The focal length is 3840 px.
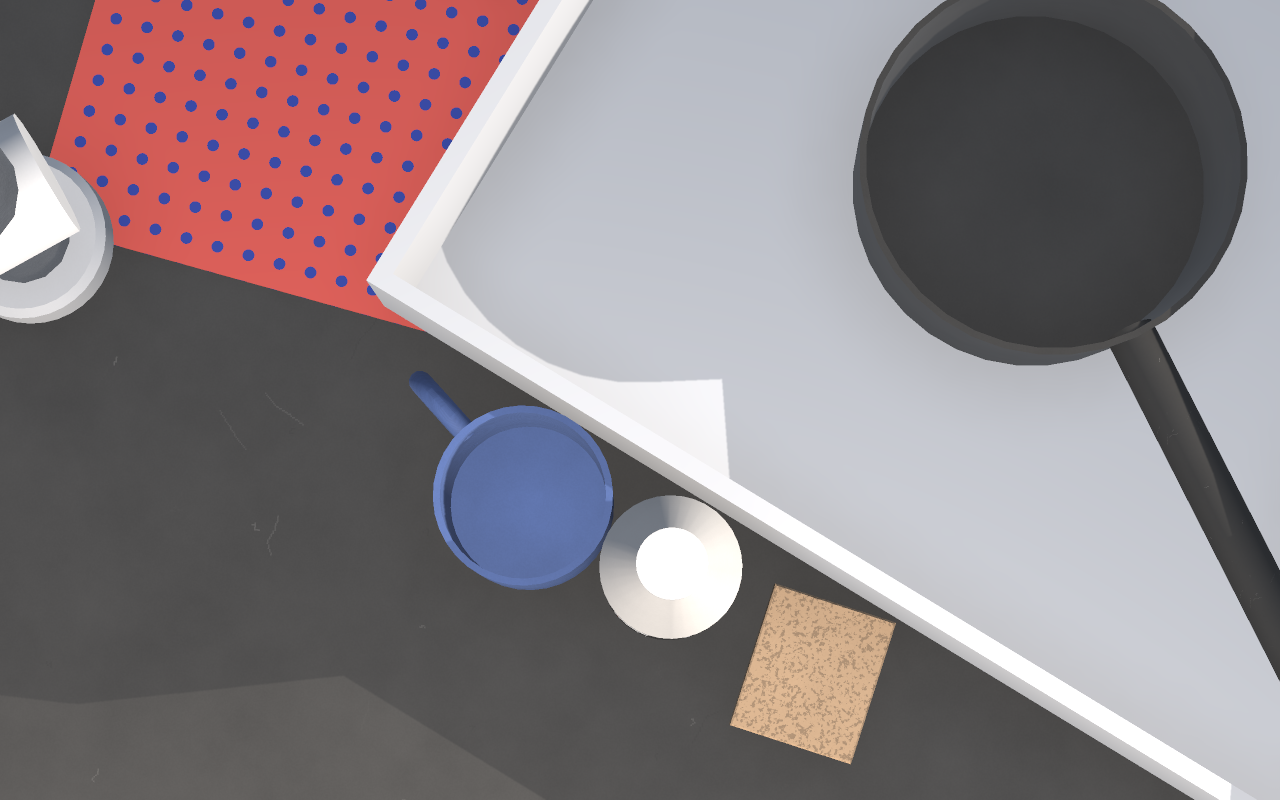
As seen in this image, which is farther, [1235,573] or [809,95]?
[809,95]

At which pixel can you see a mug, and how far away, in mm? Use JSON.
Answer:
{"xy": [519, 491], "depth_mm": 1761}

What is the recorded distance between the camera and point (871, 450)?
176.2 cm

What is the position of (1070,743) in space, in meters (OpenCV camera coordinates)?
(0.197, 0.157, 1.758)

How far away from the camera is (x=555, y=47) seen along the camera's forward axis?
1.741m

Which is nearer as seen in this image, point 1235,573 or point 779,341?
point 1235,573

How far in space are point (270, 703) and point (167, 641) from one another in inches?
2.18

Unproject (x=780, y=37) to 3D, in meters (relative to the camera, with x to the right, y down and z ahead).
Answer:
(0.065, -0.168, 1.775)

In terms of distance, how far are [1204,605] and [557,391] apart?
0.329 metres

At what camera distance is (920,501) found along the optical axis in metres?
1.761

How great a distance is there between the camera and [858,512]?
1760 mm

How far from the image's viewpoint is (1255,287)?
1768mm

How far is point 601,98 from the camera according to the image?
1.773 meters

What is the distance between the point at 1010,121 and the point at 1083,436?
0.489 feet

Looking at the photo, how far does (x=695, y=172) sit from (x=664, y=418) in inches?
4.52

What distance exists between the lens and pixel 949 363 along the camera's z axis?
5.791 feet

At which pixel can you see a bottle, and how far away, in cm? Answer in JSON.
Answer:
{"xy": [670, 567], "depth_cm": 158.8}

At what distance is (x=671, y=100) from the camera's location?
5.817ft

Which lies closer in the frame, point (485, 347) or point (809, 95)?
point (485, 347)
